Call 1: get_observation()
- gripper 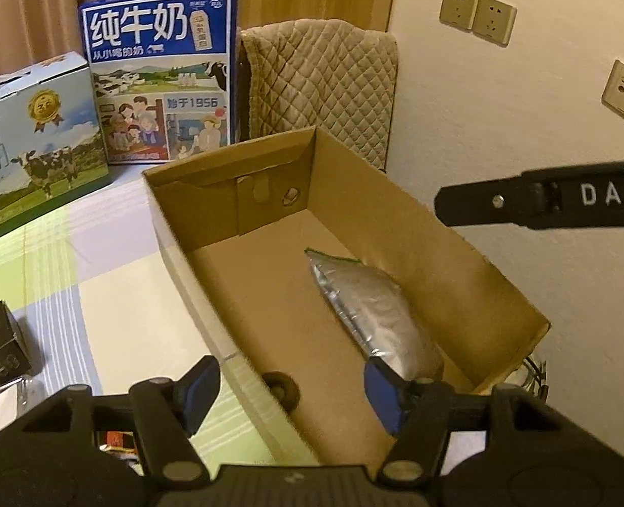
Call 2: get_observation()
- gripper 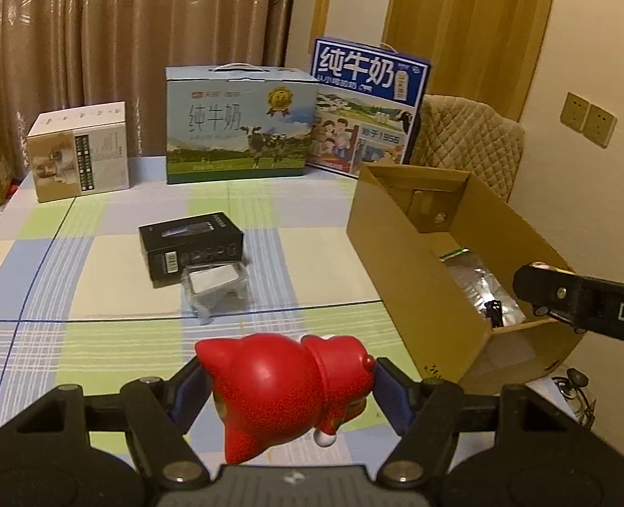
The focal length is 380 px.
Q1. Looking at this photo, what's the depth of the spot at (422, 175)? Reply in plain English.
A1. Approximately 58.7 cm.

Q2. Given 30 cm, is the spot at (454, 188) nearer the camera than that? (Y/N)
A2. N

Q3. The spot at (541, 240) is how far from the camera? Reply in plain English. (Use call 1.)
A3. The spot at (541, 240) sits about 70.1 cm away.

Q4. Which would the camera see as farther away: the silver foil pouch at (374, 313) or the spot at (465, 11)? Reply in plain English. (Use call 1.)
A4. My answer is the spot at (465, 11).

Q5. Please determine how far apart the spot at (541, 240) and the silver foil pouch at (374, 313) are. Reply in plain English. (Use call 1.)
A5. Somewhere around 56.5 cm.

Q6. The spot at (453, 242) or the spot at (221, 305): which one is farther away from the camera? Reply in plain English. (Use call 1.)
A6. The farther one is the spot at (221, 305).

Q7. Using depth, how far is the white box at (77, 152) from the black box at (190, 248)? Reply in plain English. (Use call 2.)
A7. About 31.5 cm.

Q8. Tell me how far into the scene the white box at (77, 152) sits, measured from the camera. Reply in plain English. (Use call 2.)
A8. It's roughly 54.5 cm from the lens.

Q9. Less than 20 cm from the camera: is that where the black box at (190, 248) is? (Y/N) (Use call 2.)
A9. N

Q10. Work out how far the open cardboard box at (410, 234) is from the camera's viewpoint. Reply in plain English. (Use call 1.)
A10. About 37.5 cm from the camera.

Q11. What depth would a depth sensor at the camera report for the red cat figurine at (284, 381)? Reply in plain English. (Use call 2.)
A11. Depth: 11.9 cm.

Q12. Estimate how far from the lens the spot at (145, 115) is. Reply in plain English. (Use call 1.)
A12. It's 51.2 cm away.

